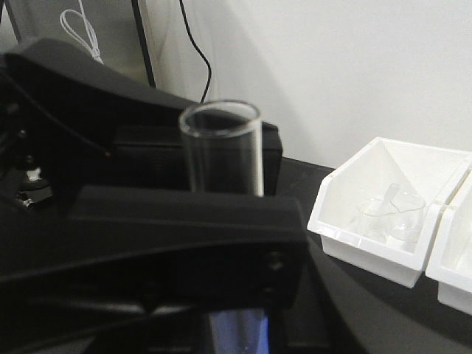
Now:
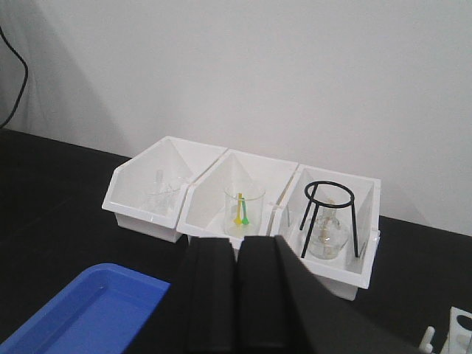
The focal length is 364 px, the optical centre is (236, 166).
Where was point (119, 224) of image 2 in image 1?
[324, 250]
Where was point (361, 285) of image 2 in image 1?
out of view
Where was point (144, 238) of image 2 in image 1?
[362, 274]
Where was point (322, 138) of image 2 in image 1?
out of view
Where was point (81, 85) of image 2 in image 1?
[266, 83]
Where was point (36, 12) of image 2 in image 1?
[224, 7]
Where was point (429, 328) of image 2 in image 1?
out of view
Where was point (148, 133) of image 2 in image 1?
[343, 135]
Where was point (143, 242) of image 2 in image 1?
[363, 280]
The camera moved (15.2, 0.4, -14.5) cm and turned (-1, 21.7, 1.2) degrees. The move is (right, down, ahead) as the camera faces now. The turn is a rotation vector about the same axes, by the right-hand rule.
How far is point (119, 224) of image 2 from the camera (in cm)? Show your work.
Match in image 1: (324, 250)
Lens distortion: small
Corrected for the turn = (324, 250) rotated by (1, -21.7, -1.2) degrees = (186, 241)
Shift in x = 186 - 119 = 67 px
Pixels from centre = 186 - 236 = -50 px
Depth = (focal length × move right - pixels from centre × move ahead) / shift = (364 × 15.2 - (-50) × (-14.5)) / 67 = (5532.8 - 725) / 67 = 4807.8 / 67 = 71.8 cm
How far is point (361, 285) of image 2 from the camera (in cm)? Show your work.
Match in image 1: out of view, so can't triangulate
Estimated depth ≈ 53.1 cm
